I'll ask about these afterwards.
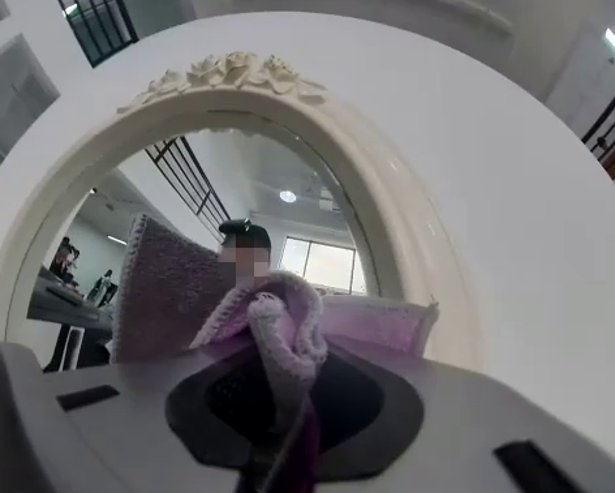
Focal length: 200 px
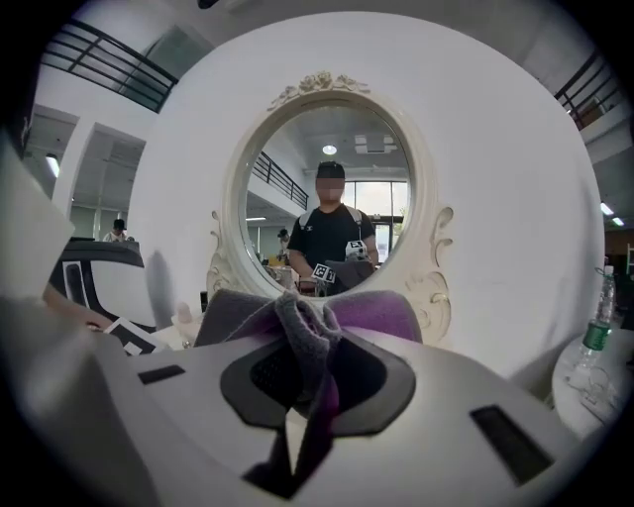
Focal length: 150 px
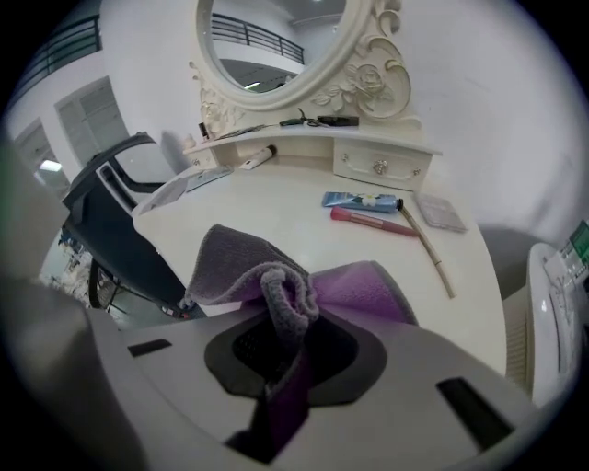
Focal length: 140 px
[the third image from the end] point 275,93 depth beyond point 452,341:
90 millimetres.
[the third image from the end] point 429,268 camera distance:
97 millimetres.
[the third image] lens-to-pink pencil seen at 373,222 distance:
162 millimetres.
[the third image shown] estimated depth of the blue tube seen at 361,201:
187 millimetres.
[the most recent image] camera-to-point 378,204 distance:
179 millimetres.
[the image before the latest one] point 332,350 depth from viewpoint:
83 millimetres.
